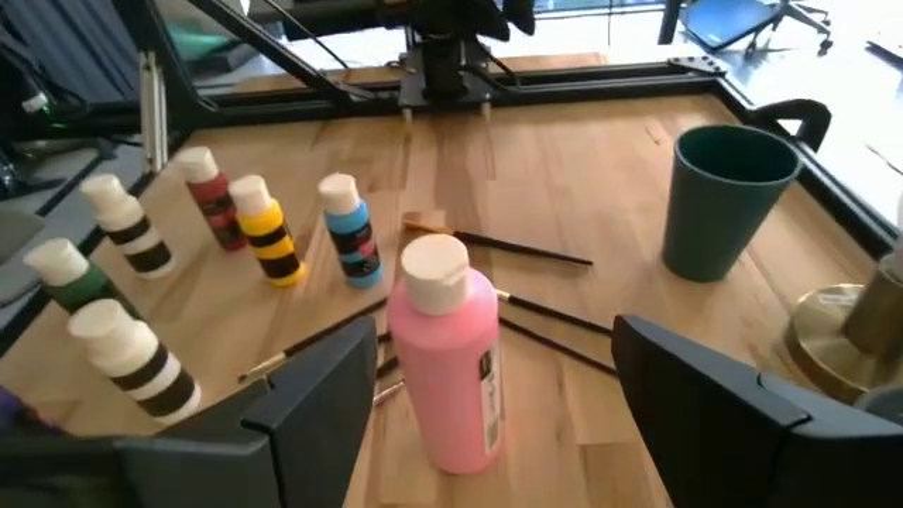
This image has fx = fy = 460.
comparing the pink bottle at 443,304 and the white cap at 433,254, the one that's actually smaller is the white cap.
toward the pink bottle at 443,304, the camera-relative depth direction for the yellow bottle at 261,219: closer
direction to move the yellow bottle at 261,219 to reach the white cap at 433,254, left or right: right
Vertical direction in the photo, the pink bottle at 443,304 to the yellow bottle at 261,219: up.
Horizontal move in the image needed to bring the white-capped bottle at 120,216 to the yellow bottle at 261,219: right.
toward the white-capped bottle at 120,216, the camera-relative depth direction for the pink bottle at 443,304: farther
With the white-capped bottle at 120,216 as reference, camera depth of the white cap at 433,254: closer.
